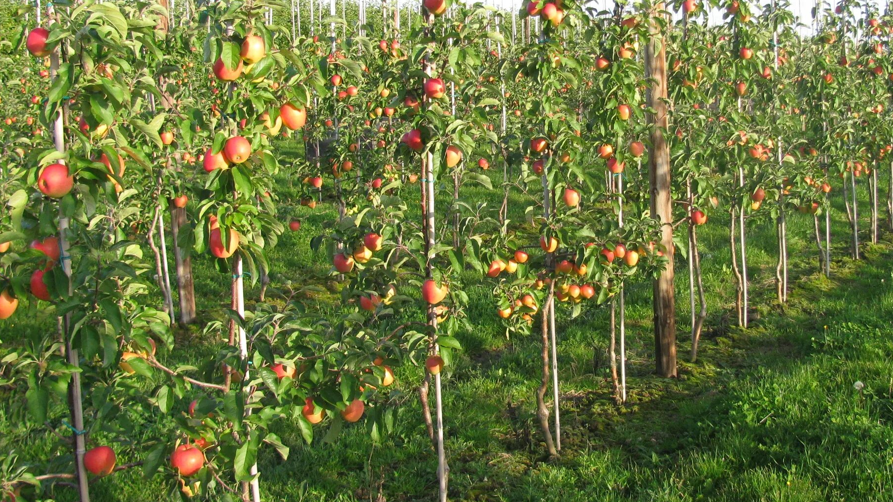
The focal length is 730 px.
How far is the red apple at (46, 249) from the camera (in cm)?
232.4
